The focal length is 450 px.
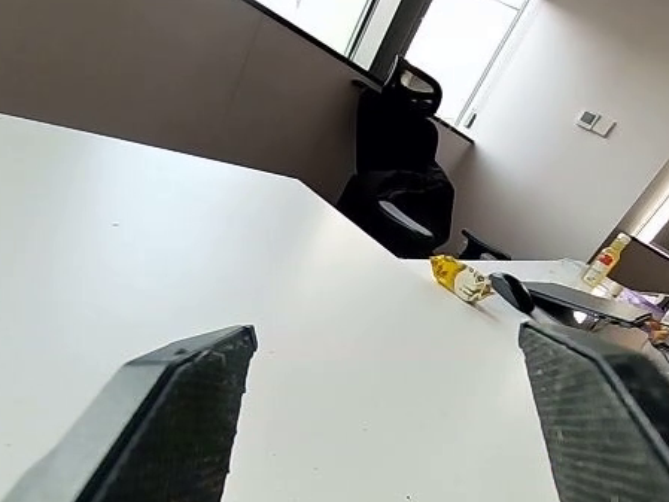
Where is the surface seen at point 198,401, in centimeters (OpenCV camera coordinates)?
(-2.2, 2.5, 7.5)

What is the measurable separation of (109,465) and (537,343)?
0.250 ft

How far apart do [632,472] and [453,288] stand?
1.725 feet

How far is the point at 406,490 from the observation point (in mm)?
225

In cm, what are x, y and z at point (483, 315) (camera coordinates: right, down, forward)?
(18.7, 8.0, 54.8)

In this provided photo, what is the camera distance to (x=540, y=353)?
0.085 metres

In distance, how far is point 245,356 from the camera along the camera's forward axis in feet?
0.312

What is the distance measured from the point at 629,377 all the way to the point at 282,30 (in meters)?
1.424

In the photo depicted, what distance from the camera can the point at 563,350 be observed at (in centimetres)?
7.5

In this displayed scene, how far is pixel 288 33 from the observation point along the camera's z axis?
4.424 ft

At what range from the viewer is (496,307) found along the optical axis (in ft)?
1.994

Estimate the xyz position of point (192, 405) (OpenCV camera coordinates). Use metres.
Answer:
(-0.023, 0.025, 0.073)

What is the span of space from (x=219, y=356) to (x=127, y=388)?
1.9cm

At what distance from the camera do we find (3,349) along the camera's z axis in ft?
0.688

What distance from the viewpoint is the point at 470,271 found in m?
0.568

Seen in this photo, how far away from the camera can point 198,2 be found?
1150mm

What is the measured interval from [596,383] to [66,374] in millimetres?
220

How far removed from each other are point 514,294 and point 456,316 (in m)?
0.191
